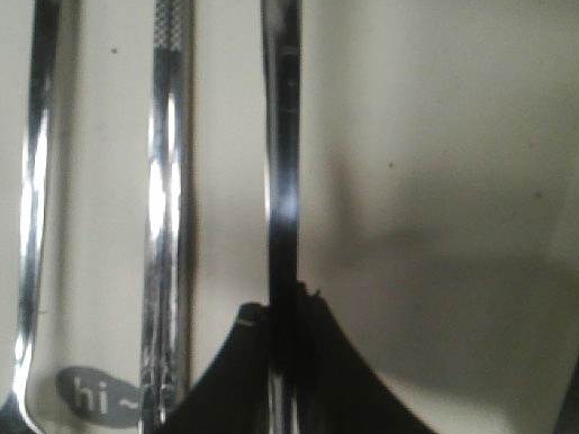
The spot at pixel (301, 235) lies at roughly 140 mm from the camera.
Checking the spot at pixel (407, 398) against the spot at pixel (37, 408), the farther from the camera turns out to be the spot at pixel (37, 408).
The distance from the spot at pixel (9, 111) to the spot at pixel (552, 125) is 138 mm.
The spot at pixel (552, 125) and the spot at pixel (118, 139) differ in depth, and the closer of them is the spot at pixel (552, 125).
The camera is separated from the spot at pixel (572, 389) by 133 mm.
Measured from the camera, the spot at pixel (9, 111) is 152 mm away.
